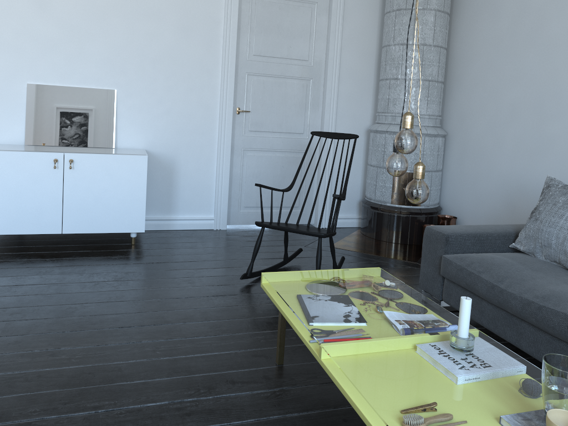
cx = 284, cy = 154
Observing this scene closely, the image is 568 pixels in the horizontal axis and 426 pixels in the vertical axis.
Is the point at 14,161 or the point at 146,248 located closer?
the point at 14,161

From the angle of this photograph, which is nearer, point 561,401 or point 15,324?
point 561,401

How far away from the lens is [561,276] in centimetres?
249

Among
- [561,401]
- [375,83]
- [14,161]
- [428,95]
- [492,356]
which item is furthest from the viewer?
[492,356]

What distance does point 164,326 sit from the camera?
2.49m

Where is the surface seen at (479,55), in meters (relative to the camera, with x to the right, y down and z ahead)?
(1.72, -0.88, 4.31)

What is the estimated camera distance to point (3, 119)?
3.98 metres

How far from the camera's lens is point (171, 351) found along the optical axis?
7.34 feet

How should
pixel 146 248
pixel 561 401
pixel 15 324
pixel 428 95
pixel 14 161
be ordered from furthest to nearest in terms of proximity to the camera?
pixel 428 95 > pixel 146 248 > pixel 14 161 > pixel 15 324 > pixel 561 401

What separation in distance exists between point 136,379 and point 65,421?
33cm

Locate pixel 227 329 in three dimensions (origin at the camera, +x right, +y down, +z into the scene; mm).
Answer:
(-289, 896, 2509)

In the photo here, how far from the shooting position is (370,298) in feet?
33.3

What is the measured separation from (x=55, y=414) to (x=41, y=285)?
1.36m

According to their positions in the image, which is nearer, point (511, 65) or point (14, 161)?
point (14, 161)

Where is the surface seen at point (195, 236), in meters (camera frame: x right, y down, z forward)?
(-0.78, 0.72, 4.30)

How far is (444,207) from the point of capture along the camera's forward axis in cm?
471

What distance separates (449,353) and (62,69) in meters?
9.18

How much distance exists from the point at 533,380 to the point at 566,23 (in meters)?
8.70

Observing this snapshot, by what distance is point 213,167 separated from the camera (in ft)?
14.9

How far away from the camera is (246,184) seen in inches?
186

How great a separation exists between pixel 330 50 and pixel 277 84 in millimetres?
630

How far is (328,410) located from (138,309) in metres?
1.28

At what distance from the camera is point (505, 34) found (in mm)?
4022
